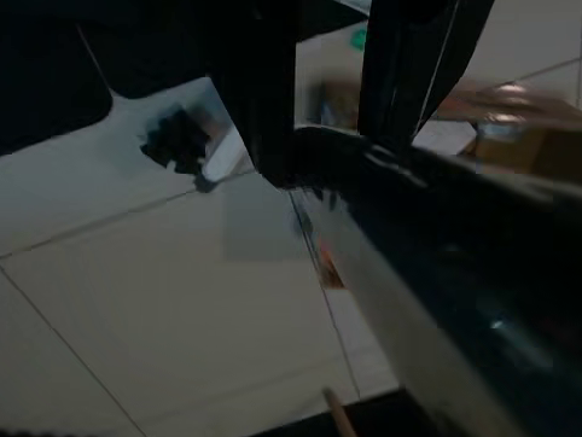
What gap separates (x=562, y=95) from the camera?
79.1 cm

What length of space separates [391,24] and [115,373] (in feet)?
3.243

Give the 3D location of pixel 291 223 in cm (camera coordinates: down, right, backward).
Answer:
(0.9, 0.0, -82.8)

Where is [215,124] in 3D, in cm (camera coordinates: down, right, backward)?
(-13.8, -11.2, -71.1)

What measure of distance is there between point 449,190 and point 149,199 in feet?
2.409

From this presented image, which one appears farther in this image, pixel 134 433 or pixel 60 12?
pixel 134 433

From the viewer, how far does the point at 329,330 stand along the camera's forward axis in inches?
38.28

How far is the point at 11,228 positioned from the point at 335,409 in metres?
0.727

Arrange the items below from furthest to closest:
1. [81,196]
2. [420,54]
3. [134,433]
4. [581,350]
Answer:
1. [134,433]
2. [81,196]
3. [420,54]
4. [581,350]

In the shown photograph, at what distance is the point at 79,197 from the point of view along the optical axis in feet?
2.404

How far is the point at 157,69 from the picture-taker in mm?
655

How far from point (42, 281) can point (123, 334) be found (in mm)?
175

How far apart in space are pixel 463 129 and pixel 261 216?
1.142 feet

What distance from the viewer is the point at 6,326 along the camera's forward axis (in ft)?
2.719

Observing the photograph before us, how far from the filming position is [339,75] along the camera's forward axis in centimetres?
71.3

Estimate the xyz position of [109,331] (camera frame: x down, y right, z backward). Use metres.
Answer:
(0.208, -0.337, -0.873)

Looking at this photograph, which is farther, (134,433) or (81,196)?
(134,433)

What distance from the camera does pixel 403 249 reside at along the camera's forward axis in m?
0.066

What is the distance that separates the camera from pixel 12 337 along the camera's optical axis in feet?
2.758

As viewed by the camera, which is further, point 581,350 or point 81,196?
point 81,196

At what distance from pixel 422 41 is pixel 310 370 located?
1.019 m

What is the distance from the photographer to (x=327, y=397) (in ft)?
3.493

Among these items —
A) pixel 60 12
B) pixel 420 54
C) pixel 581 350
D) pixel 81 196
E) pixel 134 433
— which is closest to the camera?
pixel 581 350
